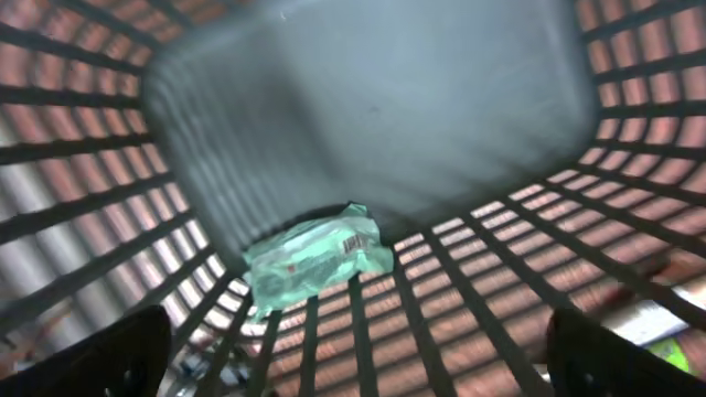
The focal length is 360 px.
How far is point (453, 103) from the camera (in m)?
0.32
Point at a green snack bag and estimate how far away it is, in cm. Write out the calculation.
Pixel: (314, 255)
Edges: (250, 282), (378, 234)
Span in the image = √((378 - 250)² + (282 - 234)²) = 137 px
Actual span ≈ 11.2 cm
Depth = focal length × actual span / span in the image = 360 × 11.2 / 137 = 29.4 cm
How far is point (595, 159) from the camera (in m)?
0.31
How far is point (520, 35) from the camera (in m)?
0.30
